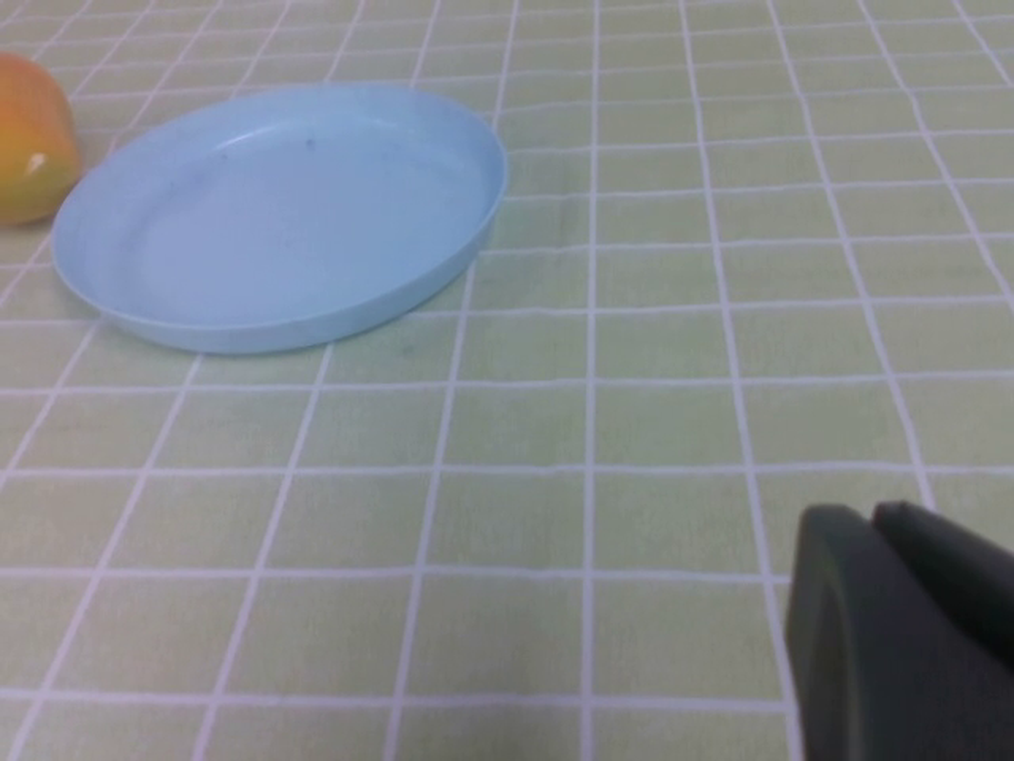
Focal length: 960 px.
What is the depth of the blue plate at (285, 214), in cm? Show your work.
Actual size ≈ 19.1 cm
Opposite edges: (54, 266), (508, 175)
Size in the image = √((508 − 54)² + (266 − 175)²) = 463 px
Depth = focal length × actual size ÷ size in the image = 960 × 19.1 ÷ 463 = 39.6 cm
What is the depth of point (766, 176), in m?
0.43
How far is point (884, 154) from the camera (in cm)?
43.7
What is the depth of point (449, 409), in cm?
33.6
